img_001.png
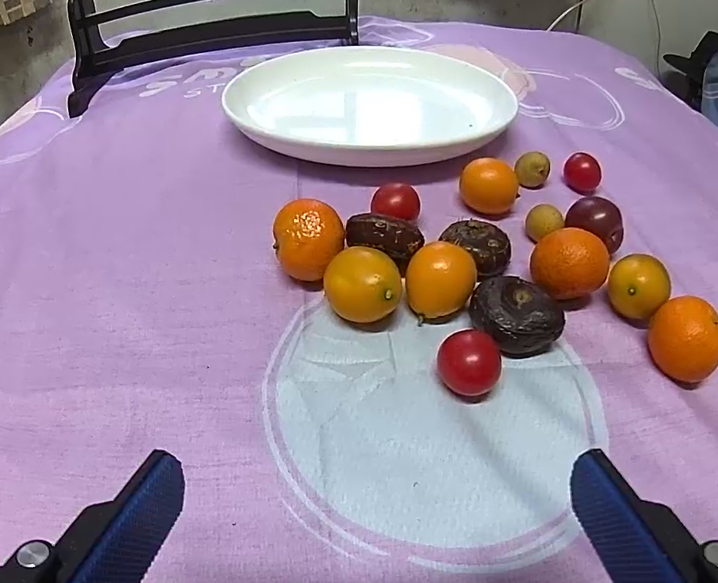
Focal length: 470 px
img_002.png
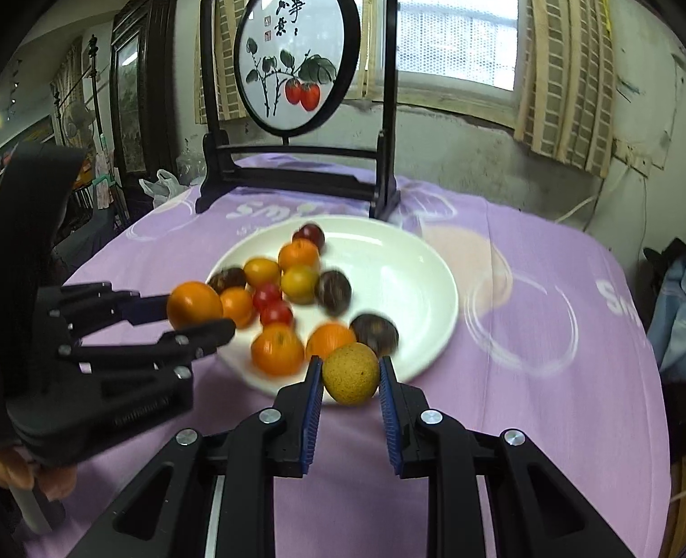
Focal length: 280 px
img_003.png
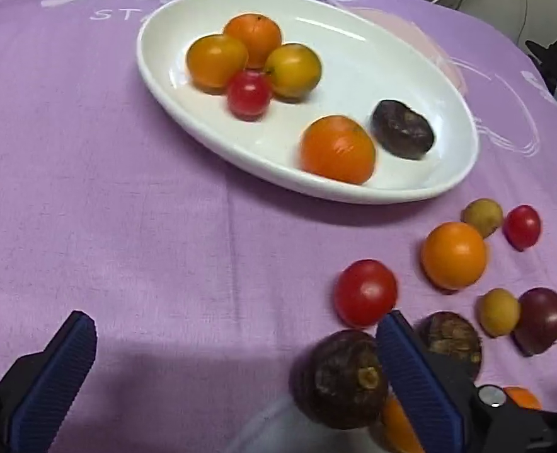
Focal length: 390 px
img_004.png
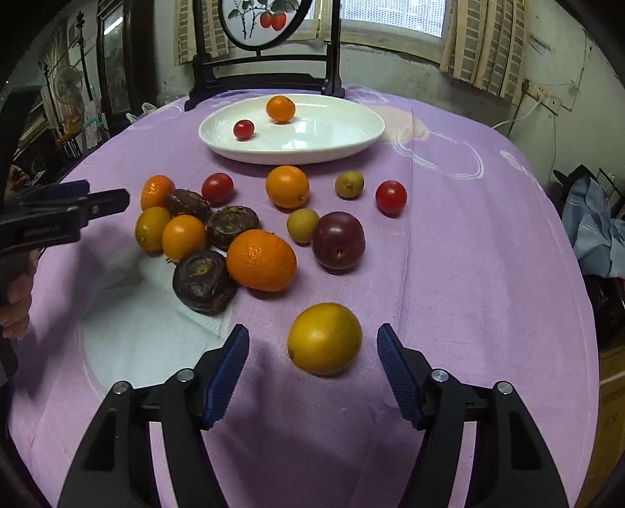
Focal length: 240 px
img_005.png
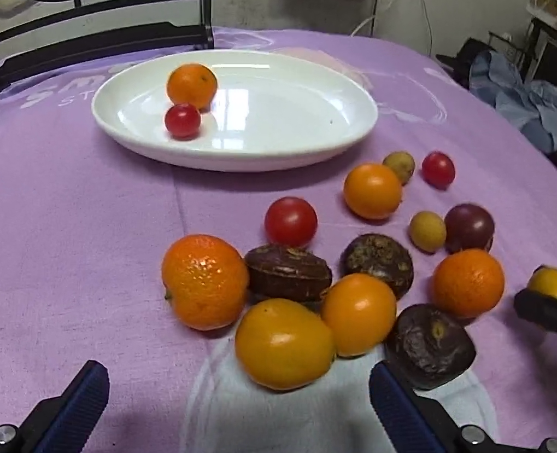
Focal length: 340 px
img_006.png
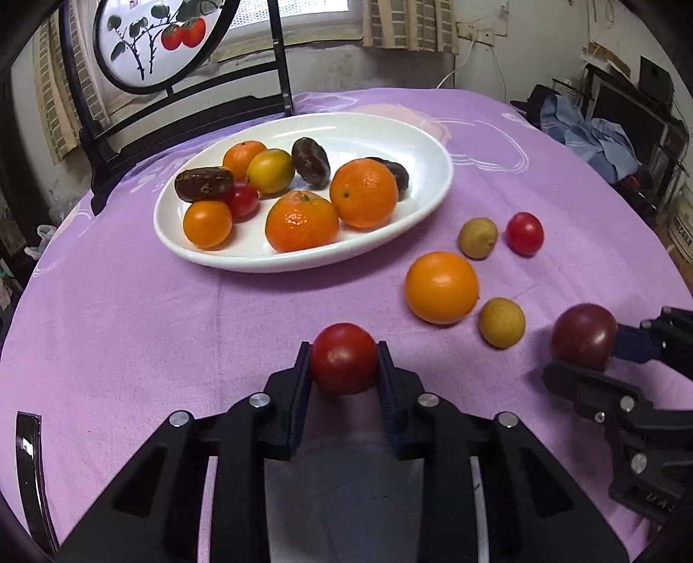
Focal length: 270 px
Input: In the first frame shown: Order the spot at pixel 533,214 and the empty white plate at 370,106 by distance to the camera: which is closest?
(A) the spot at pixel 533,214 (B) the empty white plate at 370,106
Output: (A) the spot at pixel 533,214
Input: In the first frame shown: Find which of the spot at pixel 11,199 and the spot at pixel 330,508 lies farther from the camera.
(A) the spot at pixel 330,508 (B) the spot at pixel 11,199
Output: (B) the spot at pixel 11,199
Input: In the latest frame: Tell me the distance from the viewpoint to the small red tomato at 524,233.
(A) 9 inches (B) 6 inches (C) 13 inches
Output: (B) 6 inches
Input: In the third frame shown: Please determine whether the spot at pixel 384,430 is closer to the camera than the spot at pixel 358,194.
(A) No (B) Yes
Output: (B) Yes
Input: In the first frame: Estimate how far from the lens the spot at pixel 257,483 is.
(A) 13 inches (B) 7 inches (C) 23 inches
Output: (B) 7 inches
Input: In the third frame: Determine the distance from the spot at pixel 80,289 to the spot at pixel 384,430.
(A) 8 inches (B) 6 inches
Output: (B) 6 inches
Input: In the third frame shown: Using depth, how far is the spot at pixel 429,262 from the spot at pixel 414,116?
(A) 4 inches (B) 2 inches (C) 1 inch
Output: (A) 4 inches
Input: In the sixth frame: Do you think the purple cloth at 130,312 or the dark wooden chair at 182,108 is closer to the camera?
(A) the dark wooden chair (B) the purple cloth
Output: (B) the purple cloth
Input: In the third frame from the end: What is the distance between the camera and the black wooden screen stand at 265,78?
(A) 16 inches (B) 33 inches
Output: (A) 16 inches
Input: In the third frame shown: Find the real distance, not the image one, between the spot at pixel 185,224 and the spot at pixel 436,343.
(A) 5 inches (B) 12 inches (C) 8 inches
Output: (A) 5 inches
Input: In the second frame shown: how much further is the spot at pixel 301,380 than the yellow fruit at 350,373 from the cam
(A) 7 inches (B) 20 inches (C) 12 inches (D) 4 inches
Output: (D) 4 inches
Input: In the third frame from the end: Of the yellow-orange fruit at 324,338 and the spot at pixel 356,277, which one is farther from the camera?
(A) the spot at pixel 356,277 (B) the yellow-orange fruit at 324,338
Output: (A) the spot at pixel 356,277
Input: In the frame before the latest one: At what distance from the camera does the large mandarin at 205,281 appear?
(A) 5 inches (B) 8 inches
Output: (A) 5 inches
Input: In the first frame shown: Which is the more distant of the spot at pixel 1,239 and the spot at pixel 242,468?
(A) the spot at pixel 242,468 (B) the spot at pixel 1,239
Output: (B) the spot at pixel 1,239
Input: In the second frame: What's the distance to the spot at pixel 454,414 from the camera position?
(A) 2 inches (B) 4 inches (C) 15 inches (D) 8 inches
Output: (D) 8 inches
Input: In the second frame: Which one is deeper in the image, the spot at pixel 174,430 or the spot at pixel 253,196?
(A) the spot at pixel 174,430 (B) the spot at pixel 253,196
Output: (B) the spot at pixel 253,196
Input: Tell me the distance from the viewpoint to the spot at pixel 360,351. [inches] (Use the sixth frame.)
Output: 4 inches
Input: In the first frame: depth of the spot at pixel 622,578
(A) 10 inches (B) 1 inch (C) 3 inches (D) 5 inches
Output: (C) 3 inches
